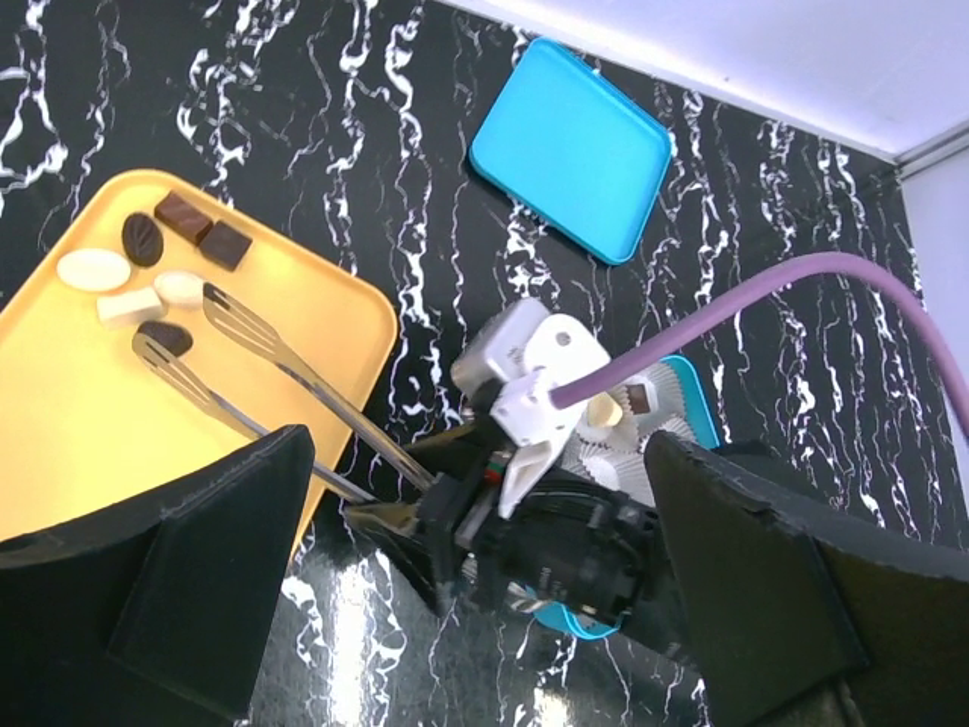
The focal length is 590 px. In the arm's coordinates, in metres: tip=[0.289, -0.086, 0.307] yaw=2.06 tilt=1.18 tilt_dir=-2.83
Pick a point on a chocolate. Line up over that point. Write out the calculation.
Chocolate: pixel (173, 211)
Where the gripper would land: (309, 502)
Offset right in the image ≈ -0.111 m
Offset up in the image ≈ 0.191 m
Image right, in the arm's axes = (cos(yaw), sin(yaw)) = (cos(2.06), sin(2.06)) = (-0.470, 0.883)
Image up, in the arm's axes = (-sin(yaw), cos(yaw)) = (-0.883, -0.470)
Move = offset right · image right + offset up · image up = -0.111 · (-0.470, 0.883) + 0.191 · (-0.883, -0.470) = (-0.116, -0.188) m
Target = tip + move = (0.289, -0.086) + (-0.116, -0.188) = (0.173, -0.274) m
Distance to move = √((-0.116)² + (-0.188)²) = 0.221 m
Lined up already (within 0.02 m)? 0.221 ≥ 0.02, so no
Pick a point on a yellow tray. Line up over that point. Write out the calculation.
Yellow tray: pixel (96, 432)
Where the gripper would land: (309, 502)
Offset right in the image ≈ -0.134 m
Offset up in the image ≈ 0.038 m
Image right, in the arm's axes = (cos(yaw), sin(yaw)) = (cos(2.06), sin(2.06)) = (-0.470, 0.883)
Image up, in the arm's axes = (-sin(yaw), cos(yaw)) = (-0.883, -0.470)
Move = offset right · image right + offset up · image up = -0.134 · (-0.470, 0.883) + 0.038 · (-0.883, -0.470) = (0.029, -0.136) m
Target = tip + move = (0.289, -0.086) + (0.029, -0.136) = (0.318, -0.222) m
Distance to move = √(0.029² + (-0.136)²) = 0.139 m
Lined up already (within 0.02 m)? 0.139 ≥ 0.02, so no
